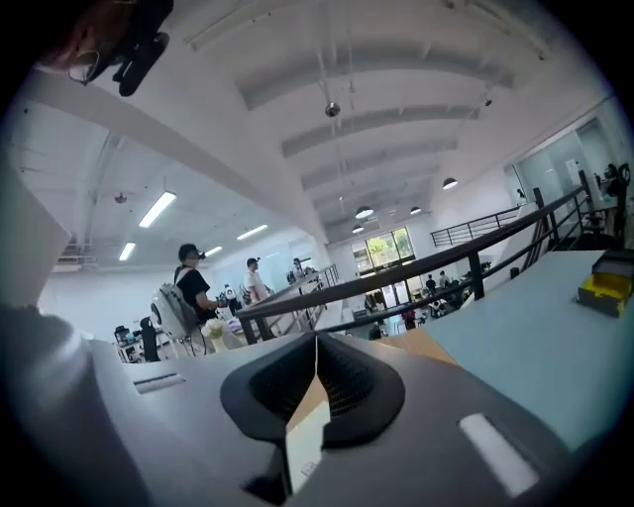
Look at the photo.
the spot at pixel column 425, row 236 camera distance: 619 cm.
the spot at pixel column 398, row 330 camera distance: 463 cm.
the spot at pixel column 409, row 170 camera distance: 475 cm.
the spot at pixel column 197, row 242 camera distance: 517 cm.
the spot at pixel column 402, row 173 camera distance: 490 cm.
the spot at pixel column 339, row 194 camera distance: 542 cm.
